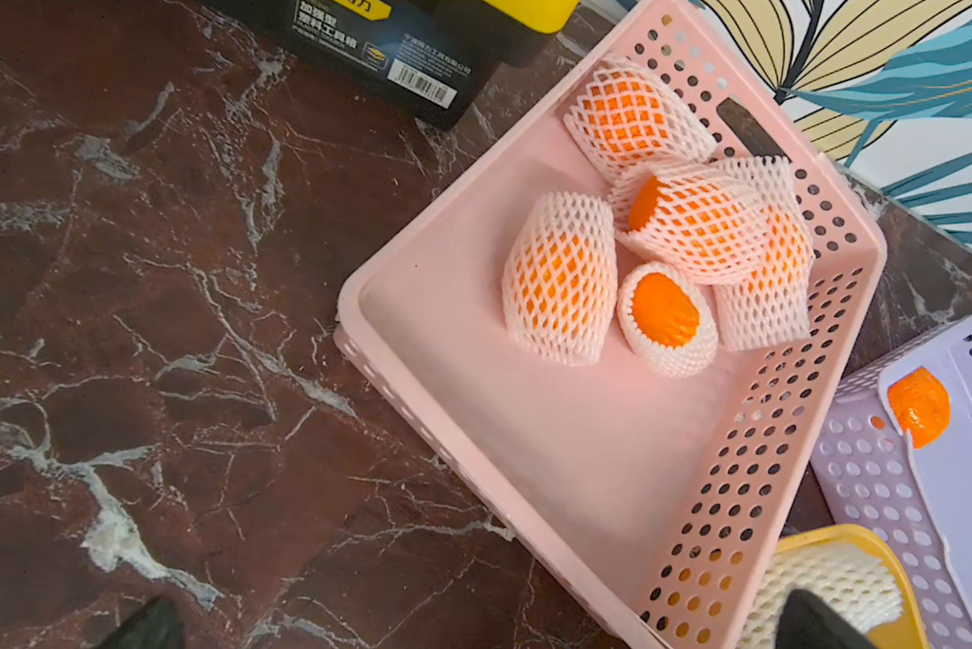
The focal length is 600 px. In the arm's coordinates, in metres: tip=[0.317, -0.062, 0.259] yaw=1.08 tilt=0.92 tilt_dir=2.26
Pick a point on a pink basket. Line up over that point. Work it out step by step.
Pink basket: pixel (638, 474)
Going straight down, the gripper lands at: (259, 551)
Offset right in the image ≈ 0.233 m
Offset up in the image ≈ 0.039 m
Image right, in the arm's axes = (cos(yaw), sin(yaw)) = (cos(1.08), sin(1.08)) = (0.471, 0.882)
Image up, in the arm's axes = (-sin(yaw), cos(yaw)) = (-0.882, 0.471)
Move = offset right × image right + offset up × image up = 0.233 × (0.471, 0.882) + 0.039 × (-0.882, 0.471) = (0.075, 0.224) m
Goal = tip + move = (0.317, -0.062) + (0.075, 0.224) = (0.392, 0.162) m
Distance to move = √(0.075² + 0.224²) = 0.236 m
Lined up before moving (within 0.02 m)? 0.236 ≥ 0.02, so no
